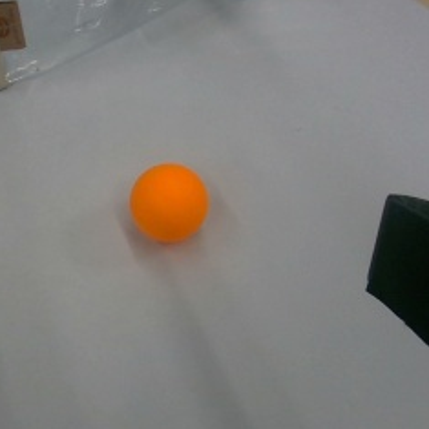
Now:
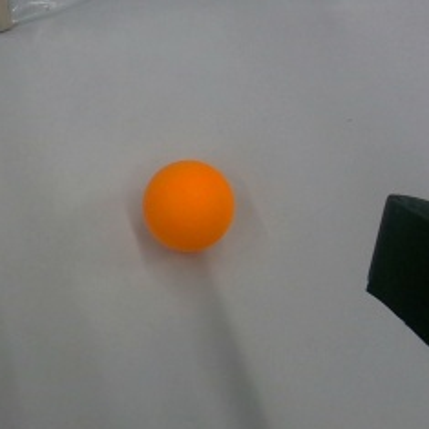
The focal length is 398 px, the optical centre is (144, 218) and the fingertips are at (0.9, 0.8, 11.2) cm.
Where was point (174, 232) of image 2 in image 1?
[158, 223]
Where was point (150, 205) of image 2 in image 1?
[136, 203]
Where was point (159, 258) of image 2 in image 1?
[147, 254]
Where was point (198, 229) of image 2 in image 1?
[178, 220]
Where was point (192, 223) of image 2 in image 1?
[172, 213]
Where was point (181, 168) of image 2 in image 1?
[161, 170]
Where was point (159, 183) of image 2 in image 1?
[143, 183]
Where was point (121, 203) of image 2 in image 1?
[110, 211]
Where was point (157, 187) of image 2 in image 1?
[141, 186]
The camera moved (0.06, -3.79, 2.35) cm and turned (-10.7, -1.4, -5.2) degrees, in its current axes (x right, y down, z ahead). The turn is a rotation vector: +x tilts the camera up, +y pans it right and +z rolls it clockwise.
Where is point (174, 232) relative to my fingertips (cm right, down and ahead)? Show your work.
In image 1: (158, 223)
Lens distortion: small
Corrected for the turn = (158, 223) rotated by (10.7, 1.4, 5.2) degrees = (171, 150)
Parallax in y = 150 - 232 = -82 px
Pixels from centre = 150 - 218 = -68 px
Depth = (focal length * move down - pixels from centre * move ahead) / parallax = (398 * (-3.79) - (-68) * 2.35) / (-82) = (-1508.42 - (-159.8)) / (-82) = -1348.62 / (-82) = 16.4 cm
Right of the camera = (x - centre x) * depth / focal length = (174 - 144) * 16.4 / 398 = 1.2 cm
Down from the camera = (y - centre y) * depth / focal length = (232 - 218) * 16.4 / 398 = 0.6 cm
From the fingertips = (right, down, depth) - fingertips = (1.2, 0.6, 16.4) - (0.9, 0.8, 11.2) = (0.3, -0.2, 5.2) cm
Between the fingers? no
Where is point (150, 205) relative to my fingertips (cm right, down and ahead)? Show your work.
In image 1: (136, 203)
Lens distortion: small
Corrected for the turn = (136, 203) rotated by (10.7, 1.4, 5.2) degrees = (151, 127)
Parallax in y = 127 - 205 = -78 px
Pixels from centre = 127 - 218 = -91 px
Depth = (focal length * move down - pixels from centre * move ahead) / parallax = (398 * (-3.79) - (-91) * 2.35) / (-78) = (-1508.42 - (-213.85)) / (-78) = -1294.57 / (-78) = 16.6 cm
Right of the camera = (x - centre x) * depth / focal length = (150 - 144) * 16.6 / 398 = 0.3 cm
Down from the camera = (y - centre y) * depth / focal length = (205 - 218) * 16.6 / 398 = -0.5 cm
From the fingertips = (right, down, depth) - fingertips = (0.3, -0.5, 16.6) - (0.9, 0.8, 11.2) = (-0.6, -1.3, 5.4) cm
Between the fingers? no
